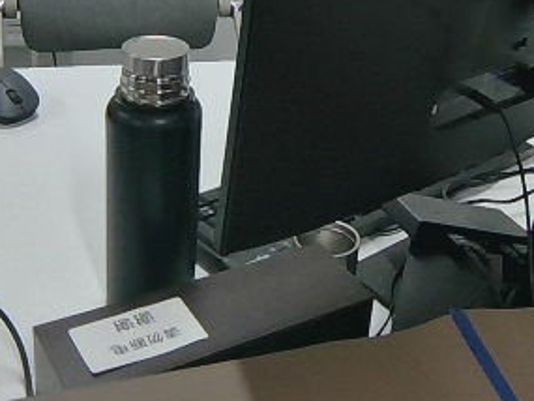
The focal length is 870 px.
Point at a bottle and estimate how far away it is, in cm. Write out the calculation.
Location: (152, 120)
Endpoints: (108, 170), (198, 169)
Apparent size = sqrt((198 - 108)^2 + (170 - 169)^2) = 90 px
Real size ≈ 6.5 cm
Depth = focal length * real size / apparent size = 870 * 6.5 / 90 = 62.8 cm
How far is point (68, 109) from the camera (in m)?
1.005
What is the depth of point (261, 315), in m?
0.618
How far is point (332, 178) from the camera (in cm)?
60.1
